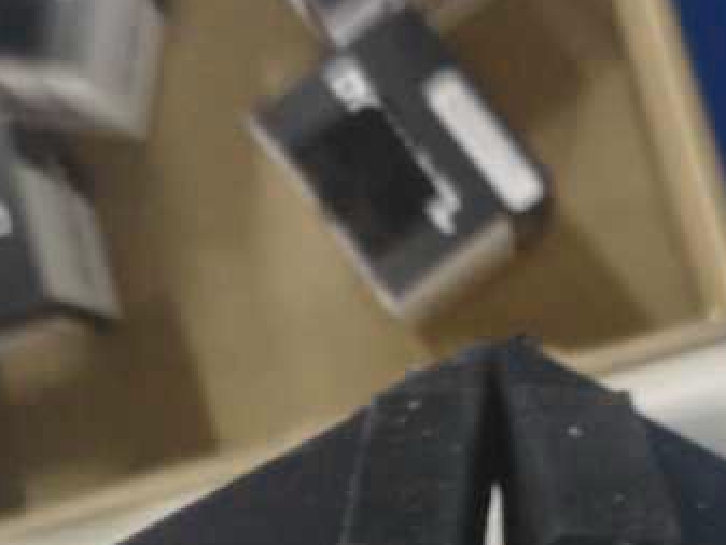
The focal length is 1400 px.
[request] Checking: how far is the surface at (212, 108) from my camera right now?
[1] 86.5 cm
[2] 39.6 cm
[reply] [2]
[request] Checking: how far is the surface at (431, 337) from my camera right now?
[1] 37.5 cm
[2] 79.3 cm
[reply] [1]
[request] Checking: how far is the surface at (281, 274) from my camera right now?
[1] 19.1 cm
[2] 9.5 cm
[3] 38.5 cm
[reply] [3]
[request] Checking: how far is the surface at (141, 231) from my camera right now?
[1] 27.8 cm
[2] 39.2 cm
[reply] [2]
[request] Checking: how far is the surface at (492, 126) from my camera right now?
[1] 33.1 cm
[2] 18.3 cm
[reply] [1]
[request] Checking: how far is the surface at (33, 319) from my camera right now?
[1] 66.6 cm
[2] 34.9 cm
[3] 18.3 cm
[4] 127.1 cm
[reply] [2]
